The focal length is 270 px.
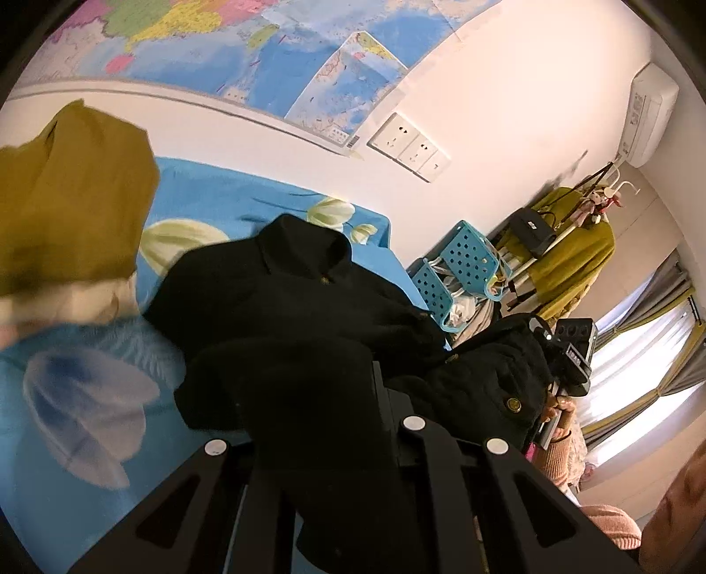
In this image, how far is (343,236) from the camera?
0.47 m

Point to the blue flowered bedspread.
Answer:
(66, 463)

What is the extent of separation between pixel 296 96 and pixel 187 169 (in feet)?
0.63

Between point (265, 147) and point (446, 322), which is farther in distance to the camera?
point (446, 322)

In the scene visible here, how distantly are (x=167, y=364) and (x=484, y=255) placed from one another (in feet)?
3.01

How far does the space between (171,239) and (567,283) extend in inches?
50.45

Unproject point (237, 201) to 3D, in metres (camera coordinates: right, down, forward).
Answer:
(-0.196, -0.173, 0.401)

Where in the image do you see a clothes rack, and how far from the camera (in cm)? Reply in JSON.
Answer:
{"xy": [523, 279], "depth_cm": 104.1}

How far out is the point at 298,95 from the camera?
1.011ft

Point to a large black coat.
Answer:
[282, 309]

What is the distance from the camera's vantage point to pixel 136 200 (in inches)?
6.64

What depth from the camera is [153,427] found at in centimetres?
16.2

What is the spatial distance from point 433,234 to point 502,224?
47.0cm

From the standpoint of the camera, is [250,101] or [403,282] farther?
[403,282]

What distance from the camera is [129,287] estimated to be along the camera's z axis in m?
0.19

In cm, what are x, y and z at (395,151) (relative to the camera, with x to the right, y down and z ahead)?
(8.4, -31.4, 49.0)

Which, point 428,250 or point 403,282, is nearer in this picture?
point 403,282

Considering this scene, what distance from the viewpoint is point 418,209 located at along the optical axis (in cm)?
72.1

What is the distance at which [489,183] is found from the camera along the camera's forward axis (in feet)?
2.46

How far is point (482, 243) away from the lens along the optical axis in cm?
83.9

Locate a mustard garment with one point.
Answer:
(66, 212)
